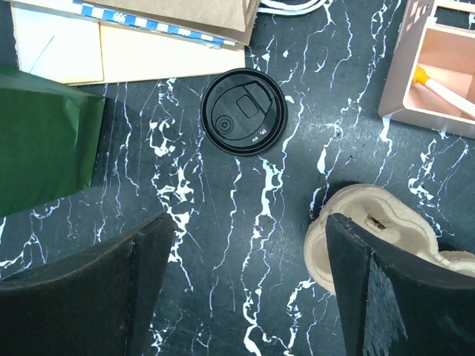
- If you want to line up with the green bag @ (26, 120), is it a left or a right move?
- Left.
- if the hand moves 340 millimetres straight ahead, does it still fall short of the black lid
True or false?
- False.
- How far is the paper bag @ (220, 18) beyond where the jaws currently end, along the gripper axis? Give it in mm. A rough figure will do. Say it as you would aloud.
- Two hundred fifteen millimetres.
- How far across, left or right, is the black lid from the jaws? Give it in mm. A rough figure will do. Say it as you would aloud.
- Nine millimetres left.
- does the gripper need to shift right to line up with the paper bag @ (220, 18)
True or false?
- False.
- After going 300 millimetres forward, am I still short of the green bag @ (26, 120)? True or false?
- False.
